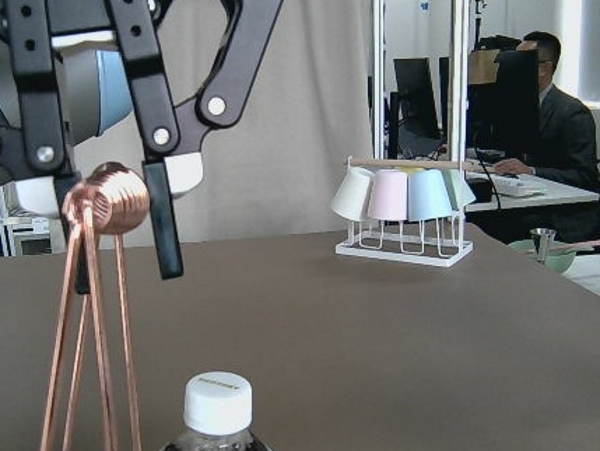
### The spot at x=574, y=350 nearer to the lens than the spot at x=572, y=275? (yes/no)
yes

